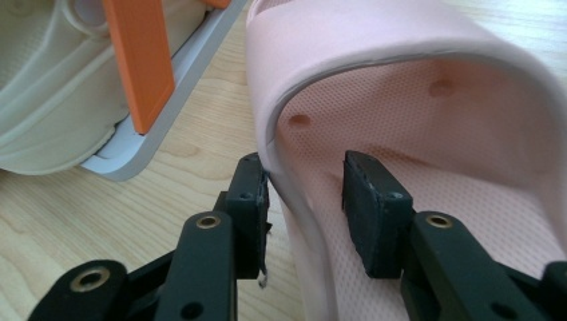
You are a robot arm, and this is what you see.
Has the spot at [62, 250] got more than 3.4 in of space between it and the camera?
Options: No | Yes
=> Yes
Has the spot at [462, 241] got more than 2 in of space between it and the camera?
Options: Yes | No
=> Yes
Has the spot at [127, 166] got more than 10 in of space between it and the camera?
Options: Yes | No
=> No
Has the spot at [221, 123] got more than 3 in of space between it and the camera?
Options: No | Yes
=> Yes
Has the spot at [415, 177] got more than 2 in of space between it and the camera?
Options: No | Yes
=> Yes
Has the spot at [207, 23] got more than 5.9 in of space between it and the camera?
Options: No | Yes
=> Yes
